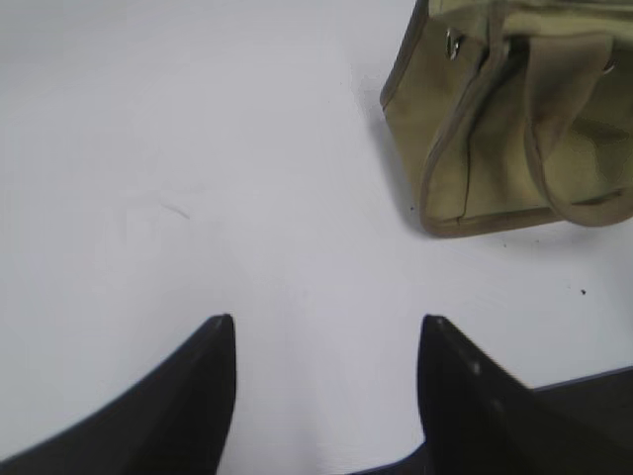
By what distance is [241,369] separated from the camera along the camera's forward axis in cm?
33.7

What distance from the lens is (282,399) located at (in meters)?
0.325

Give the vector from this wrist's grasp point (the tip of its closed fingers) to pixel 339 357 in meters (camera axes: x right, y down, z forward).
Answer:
(0.014, 0.063, 0.219)

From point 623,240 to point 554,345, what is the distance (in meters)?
0.113

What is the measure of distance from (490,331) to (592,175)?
15.1 cm

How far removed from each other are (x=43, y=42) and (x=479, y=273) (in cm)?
50.9

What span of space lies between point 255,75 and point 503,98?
27.9 centimetres

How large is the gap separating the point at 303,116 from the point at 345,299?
19.4 cm

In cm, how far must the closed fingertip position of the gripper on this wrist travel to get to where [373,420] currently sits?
22.1

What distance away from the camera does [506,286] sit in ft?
1.202

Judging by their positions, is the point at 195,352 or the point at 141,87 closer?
the point at 195,352

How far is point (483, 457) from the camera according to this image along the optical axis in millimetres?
79

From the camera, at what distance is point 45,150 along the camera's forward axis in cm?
44.9

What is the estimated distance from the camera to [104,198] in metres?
0.419

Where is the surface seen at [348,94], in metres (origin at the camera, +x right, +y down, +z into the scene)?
(0.032, -0.126, 0.483)

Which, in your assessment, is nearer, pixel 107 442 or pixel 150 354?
pixel 107 442

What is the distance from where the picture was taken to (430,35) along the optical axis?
0.347 metres

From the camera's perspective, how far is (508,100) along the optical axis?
29.9cm

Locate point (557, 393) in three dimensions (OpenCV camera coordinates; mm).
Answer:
(158, 113, 323)

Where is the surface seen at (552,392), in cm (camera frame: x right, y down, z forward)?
(15.5, 11.2, 32.3)

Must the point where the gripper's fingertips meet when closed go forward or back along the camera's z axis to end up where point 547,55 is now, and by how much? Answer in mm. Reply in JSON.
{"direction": "forward", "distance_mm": 142}

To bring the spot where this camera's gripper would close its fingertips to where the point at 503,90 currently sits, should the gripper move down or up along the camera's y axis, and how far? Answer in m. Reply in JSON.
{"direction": "up", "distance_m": 0.109}

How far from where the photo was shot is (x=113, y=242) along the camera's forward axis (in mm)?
395

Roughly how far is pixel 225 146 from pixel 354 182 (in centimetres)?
12.5

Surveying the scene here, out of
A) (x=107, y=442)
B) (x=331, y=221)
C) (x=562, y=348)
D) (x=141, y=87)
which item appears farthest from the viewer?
(x=141, y=87)

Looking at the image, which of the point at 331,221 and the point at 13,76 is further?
the point at 13,76

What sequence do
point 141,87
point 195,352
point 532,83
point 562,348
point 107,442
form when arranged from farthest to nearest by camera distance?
point 141,87, point 562,348, point 532,83, point 195,352, point 107,442
